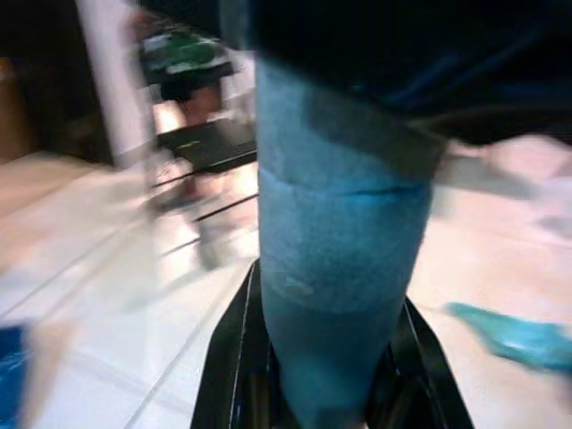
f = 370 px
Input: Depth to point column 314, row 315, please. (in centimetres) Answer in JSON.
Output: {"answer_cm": 6.2}
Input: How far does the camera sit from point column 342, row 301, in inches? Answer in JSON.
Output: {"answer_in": 2.5}
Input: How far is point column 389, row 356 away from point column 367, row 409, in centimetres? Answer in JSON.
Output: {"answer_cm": 1.4}
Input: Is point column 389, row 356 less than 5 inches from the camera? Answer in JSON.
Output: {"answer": true}
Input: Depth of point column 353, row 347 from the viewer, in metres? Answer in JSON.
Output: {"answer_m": 0.062}
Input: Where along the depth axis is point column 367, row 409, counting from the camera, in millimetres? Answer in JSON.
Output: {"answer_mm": 70}
